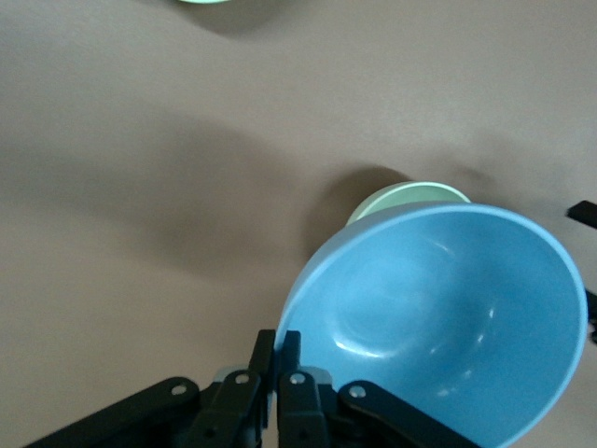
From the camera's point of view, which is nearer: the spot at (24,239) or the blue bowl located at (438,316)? The blue bowl located at (438,316).
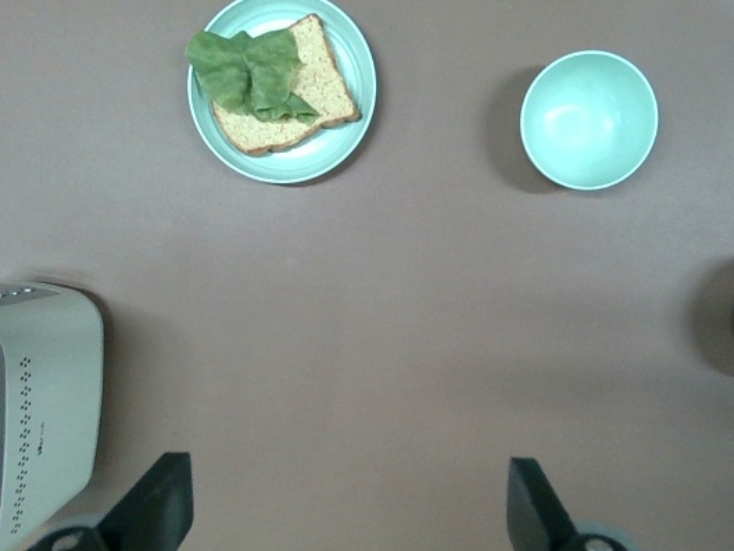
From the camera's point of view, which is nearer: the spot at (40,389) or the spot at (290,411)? The spot at (40,389).
